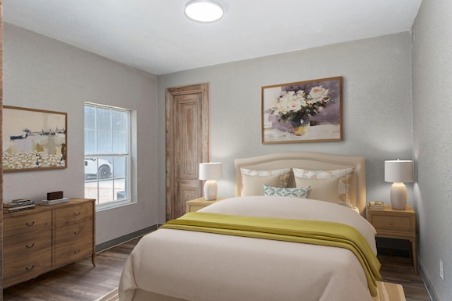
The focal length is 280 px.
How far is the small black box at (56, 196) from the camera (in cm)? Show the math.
Opposite edges: (46, 196), (63, 194)
Real size ≈ 19.2 cm
Size in pixels = √((63 - 46)² + (196 - 194)²) = 17 px
Depth = focal length × real size / size in pixels = 280 × 19.2 / 17 = 316.2 cm
